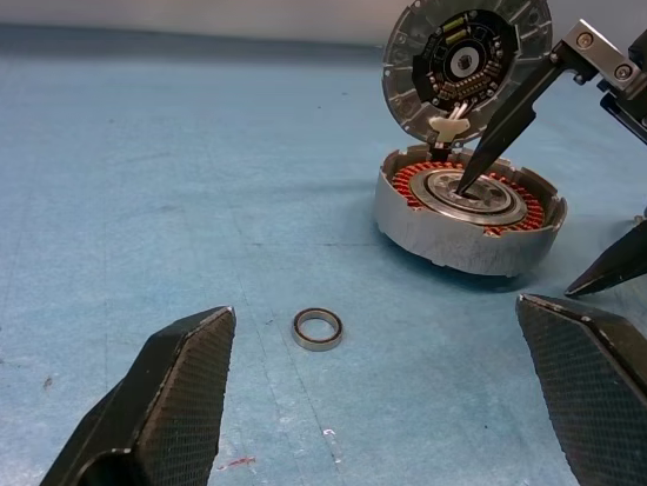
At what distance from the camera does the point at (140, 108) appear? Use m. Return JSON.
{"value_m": 0.346}
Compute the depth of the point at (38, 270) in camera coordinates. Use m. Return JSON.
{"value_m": 0.200}
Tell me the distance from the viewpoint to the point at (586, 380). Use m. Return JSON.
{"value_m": 0.076}
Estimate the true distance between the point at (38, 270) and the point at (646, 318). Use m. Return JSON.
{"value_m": 0.293}
